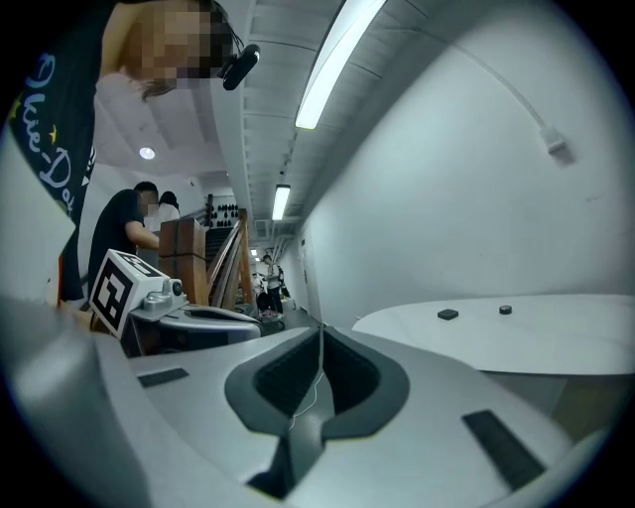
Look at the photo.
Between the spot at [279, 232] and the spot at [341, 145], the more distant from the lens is the spot at [279, 232].
